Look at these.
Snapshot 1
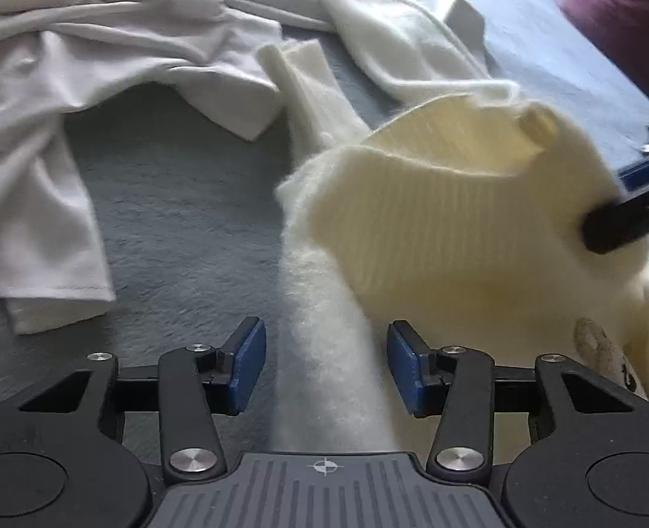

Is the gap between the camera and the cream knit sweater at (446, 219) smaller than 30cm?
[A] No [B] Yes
[B]
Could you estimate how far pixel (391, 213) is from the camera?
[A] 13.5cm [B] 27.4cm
[A]
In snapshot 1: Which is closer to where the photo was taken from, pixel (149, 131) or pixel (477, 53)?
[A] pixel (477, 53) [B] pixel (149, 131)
[B]
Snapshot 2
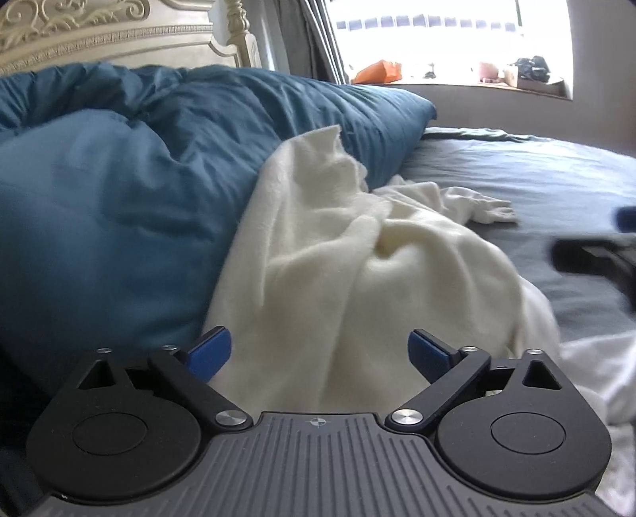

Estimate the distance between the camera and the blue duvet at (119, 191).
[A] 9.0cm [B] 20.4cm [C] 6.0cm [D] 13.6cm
[B]
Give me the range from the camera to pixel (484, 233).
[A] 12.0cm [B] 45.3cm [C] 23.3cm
[B]
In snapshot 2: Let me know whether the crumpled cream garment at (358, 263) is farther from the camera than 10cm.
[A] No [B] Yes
[B]
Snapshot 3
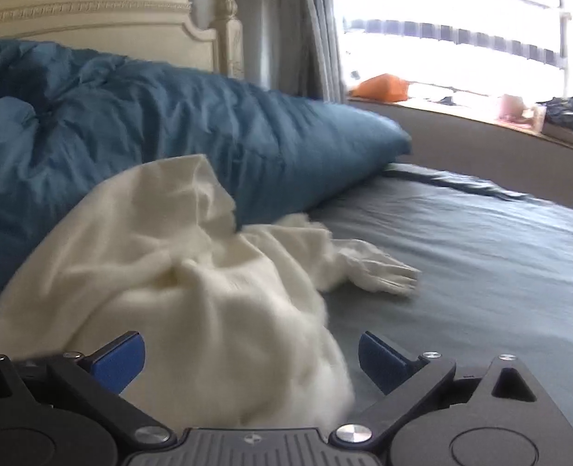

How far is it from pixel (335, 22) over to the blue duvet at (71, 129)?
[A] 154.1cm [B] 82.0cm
[A]
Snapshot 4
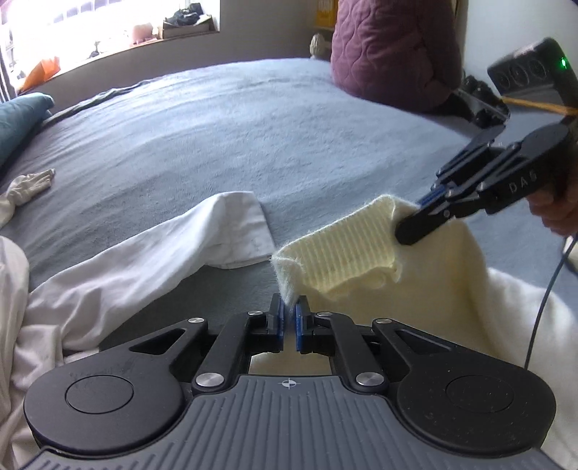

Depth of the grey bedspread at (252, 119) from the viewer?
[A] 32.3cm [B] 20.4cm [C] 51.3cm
[C]
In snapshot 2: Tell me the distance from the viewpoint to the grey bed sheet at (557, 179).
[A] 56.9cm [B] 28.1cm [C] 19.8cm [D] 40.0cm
[A]
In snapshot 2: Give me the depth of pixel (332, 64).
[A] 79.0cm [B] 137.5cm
[B]
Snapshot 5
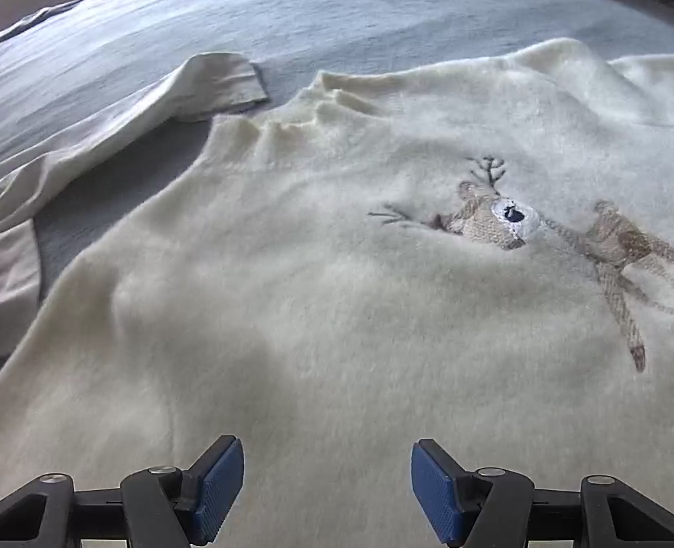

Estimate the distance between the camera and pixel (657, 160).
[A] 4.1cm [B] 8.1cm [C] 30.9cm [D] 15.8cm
[C]
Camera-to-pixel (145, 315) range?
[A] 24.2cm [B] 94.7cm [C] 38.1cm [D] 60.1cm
[A]
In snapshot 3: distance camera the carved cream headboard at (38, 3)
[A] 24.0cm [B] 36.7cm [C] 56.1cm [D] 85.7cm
[C]
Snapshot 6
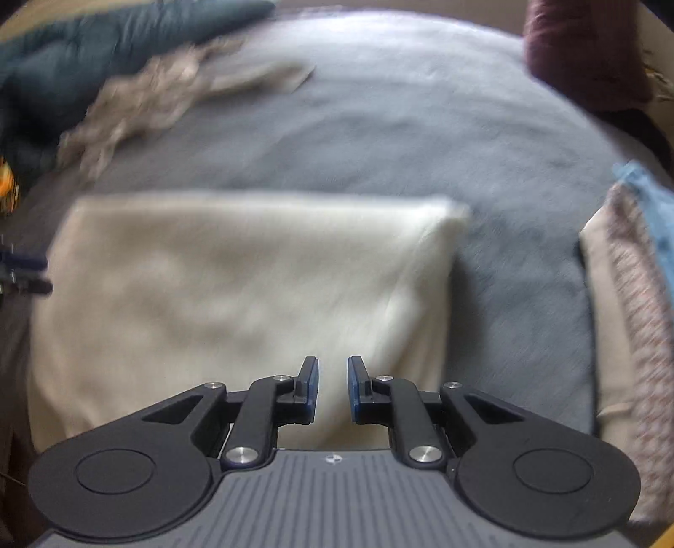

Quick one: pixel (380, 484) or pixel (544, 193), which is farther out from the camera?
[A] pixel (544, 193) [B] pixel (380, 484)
[A]
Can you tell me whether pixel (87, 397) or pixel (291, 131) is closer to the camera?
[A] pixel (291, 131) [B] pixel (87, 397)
[B]
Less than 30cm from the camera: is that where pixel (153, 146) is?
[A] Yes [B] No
[B]
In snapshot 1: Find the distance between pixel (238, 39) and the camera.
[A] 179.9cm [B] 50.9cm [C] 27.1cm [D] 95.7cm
[C]
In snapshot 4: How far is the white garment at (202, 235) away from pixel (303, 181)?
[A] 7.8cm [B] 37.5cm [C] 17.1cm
[C]
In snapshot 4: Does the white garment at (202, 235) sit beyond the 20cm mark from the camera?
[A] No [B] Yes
[B]
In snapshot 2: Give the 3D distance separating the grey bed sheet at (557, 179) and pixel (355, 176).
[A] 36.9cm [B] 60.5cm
[B]
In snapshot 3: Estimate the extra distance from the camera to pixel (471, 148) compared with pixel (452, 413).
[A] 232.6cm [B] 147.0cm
[B]
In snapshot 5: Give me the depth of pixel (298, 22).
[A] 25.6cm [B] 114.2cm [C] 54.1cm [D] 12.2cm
[C]
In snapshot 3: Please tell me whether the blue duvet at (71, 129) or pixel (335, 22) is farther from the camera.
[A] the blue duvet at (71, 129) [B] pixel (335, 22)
[B]
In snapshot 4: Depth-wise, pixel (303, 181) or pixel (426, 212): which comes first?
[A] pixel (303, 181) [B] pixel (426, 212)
[B]
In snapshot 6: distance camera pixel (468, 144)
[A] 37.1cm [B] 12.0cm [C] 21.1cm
[A]
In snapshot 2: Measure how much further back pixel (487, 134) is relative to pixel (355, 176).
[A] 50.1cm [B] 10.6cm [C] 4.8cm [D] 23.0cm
[A]
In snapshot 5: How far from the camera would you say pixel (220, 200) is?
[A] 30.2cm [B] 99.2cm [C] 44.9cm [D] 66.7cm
[A]
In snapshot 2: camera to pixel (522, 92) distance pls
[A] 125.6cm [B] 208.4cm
[A]
